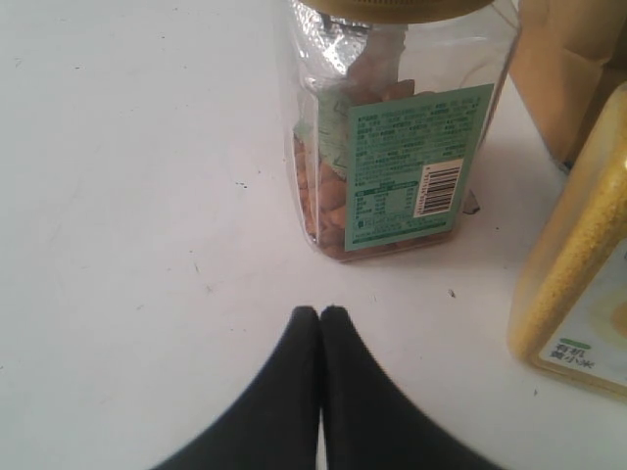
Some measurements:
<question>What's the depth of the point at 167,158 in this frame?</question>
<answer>0.338 meters</answer>
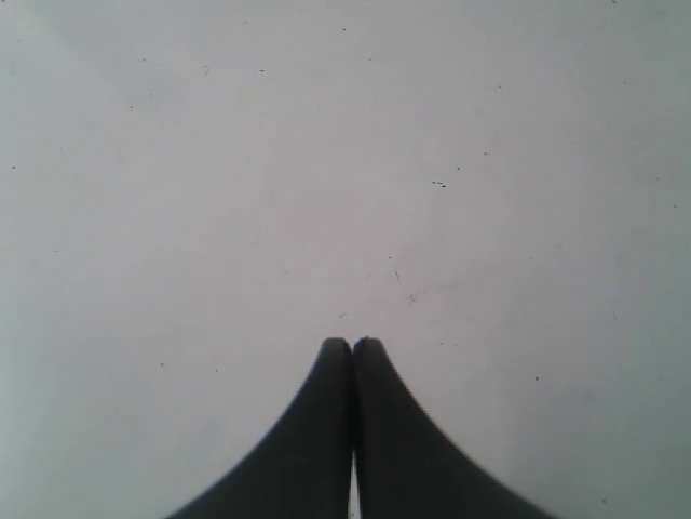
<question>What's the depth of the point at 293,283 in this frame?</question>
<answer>0.291 meters</answer>
